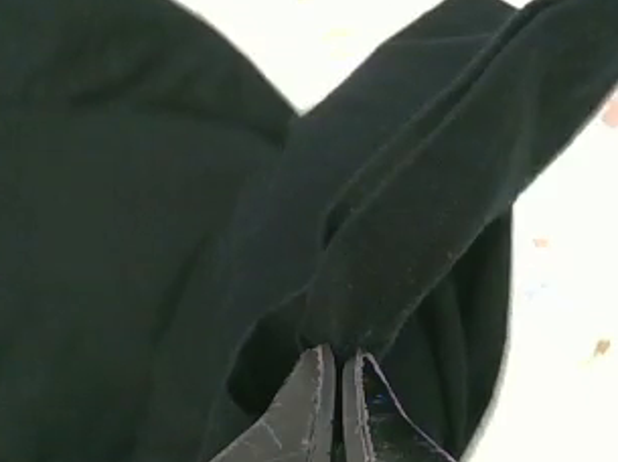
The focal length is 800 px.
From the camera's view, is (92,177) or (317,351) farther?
(92,177)

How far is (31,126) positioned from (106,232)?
56mm

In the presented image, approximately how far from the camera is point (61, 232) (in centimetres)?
33.5

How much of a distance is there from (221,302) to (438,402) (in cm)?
9.1

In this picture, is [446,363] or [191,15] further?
[191,15]

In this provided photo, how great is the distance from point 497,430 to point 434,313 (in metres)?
0.061

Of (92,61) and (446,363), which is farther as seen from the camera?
(92,61)

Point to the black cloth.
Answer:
(493, 122)

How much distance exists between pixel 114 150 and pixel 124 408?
10.5 cm

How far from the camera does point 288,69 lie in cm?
33.1

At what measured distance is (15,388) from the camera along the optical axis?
0.333m

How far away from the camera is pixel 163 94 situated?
0.332m

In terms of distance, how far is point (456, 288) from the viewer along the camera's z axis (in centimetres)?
30.0

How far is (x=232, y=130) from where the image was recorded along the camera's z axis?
325 mm

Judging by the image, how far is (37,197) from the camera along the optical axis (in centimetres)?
33.8

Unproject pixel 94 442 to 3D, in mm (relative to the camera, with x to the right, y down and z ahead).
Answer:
(-86, 85, 320)

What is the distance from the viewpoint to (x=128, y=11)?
0.337 metres

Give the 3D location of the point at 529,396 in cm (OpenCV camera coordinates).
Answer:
(8.8, 6.6, 31.0)
